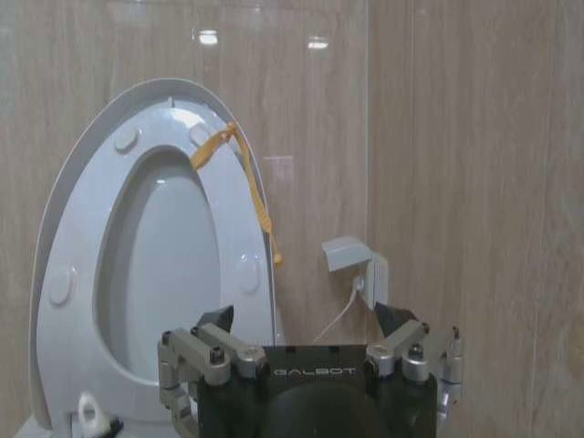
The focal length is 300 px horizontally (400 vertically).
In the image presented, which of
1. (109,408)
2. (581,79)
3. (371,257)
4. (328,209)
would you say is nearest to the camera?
(581,79)

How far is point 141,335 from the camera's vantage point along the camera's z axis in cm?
51.4

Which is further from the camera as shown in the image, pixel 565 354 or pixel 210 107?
pixel 210 107

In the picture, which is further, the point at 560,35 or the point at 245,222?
the point at 245,222

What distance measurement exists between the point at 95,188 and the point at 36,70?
18.01 inches

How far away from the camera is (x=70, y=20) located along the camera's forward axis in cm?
74.6

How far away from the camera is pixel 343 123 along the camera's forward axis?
33.43 inches

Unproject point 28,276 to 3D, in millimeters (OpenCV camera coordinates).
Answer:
(-674, 112, 730)

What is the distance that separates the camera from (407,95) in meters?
0.633

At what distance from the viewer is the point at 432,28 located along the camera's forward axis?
53.7 cm

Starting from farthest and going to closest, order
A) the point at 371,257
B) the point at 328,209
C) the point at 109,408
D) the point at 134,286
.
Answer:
the point at 328,209
the point at 371,257
the point at 134,286
the point at 109,408

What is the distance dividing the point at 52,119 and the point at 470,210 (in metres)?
0.957

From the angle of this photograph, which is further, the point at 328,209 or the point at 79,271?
the point at 328,209

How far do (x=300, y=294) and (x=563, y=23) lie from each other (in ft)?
2.224

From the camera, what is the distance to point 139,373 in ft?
1.610

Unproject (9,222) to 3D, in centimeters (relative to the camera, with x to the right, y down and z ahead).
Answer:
(-71.7, 1.0, 72.7)

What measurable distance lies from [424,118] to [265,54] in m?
0.460

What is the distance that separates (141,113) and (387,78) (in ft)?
1.845

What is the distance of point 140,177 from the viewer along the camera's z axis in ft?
1.743

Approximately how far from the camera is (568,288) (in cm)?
29.8

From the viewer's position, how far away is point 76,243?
0.482m

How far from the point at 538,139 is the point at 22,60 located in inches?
42.22

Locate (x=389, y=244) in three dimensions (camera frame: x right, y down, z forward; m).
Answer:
(0.235, 0.048, 0.723)
